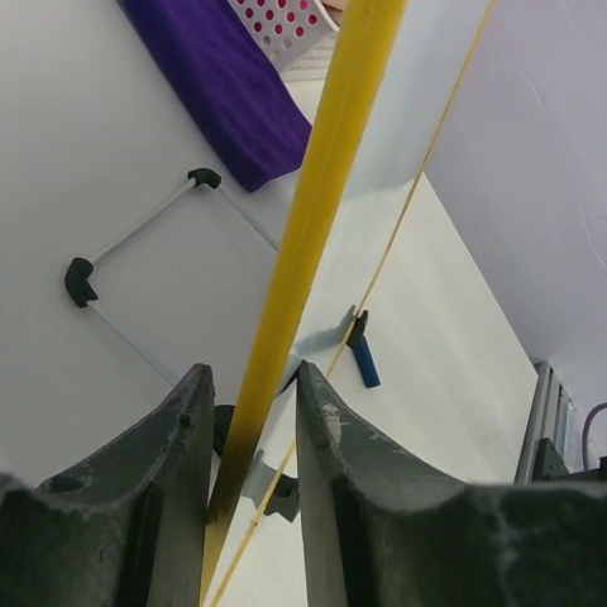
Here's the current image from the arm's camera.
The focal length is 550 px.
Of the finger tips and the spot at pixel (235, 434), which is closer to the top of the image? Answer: The finger tips.
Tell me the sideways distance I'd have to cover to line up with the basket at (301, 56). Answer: Right by 4 cm.
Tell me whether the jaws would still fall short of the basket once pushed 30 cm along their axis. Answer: Yep.
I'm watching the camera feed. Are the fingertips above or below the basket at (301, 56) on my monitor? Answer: Below.
